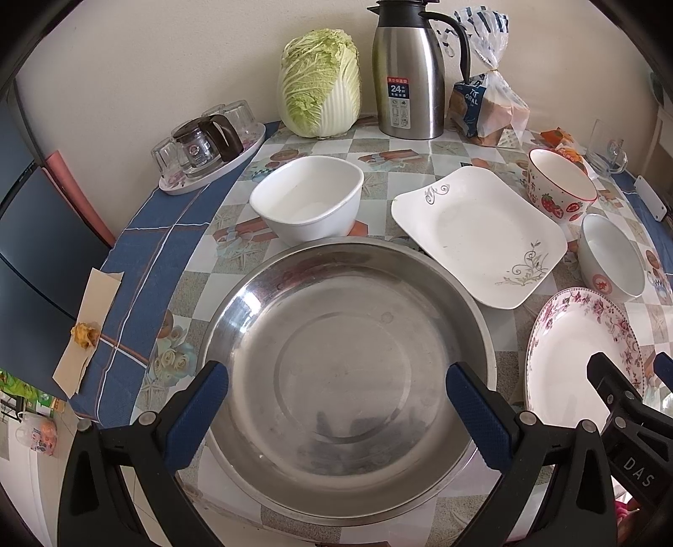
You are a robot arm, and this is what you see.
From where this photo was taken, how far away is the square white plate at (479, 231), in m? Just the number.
0.248
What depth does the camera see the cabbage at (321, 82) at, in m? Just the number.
0.304
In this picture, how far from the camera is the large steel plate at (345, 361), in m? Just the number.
0.208
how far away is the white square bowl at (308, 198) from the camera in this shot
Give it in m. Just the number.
0.311
